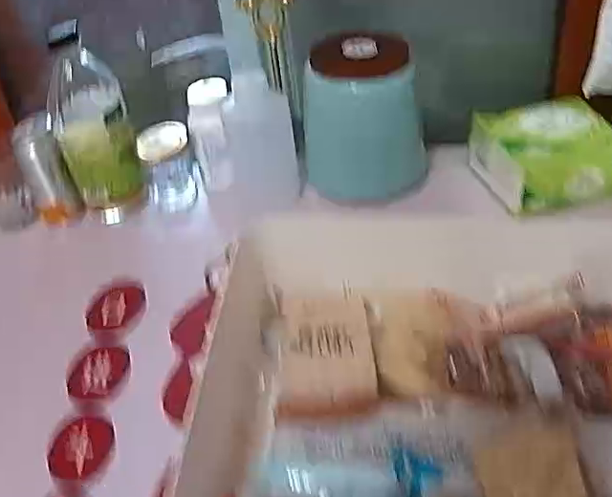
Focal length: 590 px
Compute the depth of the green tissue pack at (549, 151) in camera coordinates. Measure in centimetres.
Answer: 48.5 centimetres
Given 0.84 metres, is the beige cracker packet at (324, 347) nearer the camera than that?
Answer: Yes
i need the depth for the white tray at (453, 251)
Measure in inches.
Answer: 15.8 inches
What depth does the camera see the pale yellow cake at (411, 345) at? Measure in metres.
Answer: 0.382 metres
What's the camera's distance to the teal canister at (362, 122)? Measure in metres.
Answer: 0.497 metres
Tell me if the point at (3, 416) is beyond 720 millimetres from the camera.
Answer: No
